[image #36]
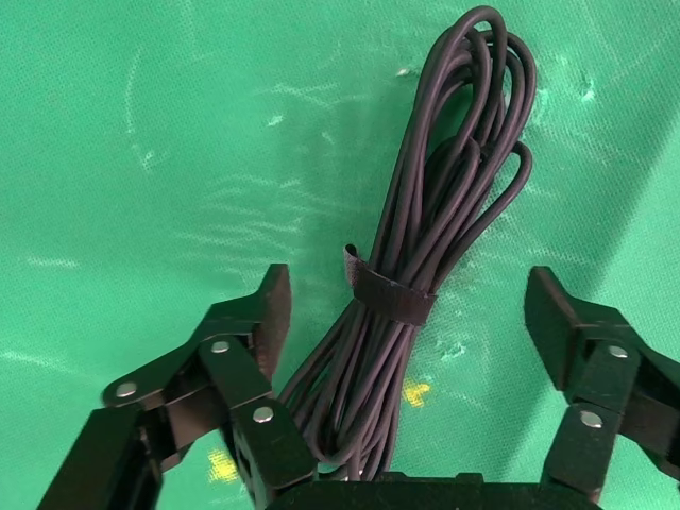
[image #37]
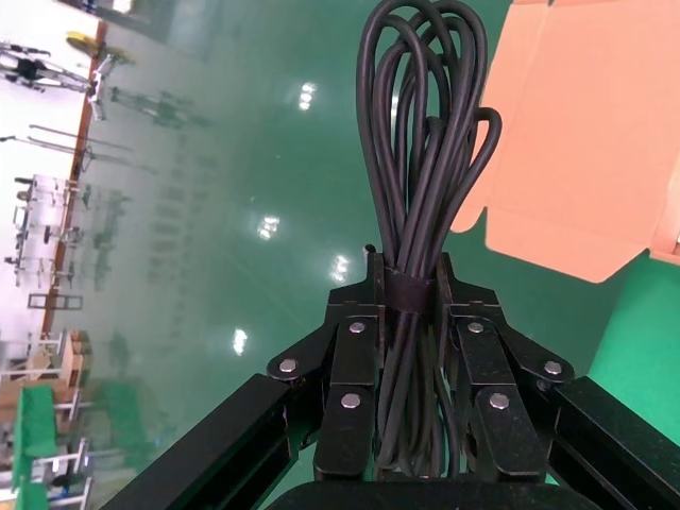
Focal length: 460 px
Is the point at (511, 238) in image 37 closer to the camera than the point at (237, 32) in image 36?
no
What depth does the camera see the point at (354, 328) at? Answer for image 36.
16.4 cm
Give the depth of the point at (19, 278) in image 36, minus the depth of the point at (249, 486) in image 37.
9.9 cm
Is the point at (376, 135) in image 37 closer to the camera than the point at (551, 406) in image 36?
yes
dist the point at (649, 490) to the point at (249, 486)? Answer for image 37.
7.4 cm
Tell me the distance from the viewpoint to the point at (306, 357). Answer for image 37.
11.3 cm
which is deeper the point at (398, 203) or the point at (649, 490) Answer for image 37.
the point at (398, 203)
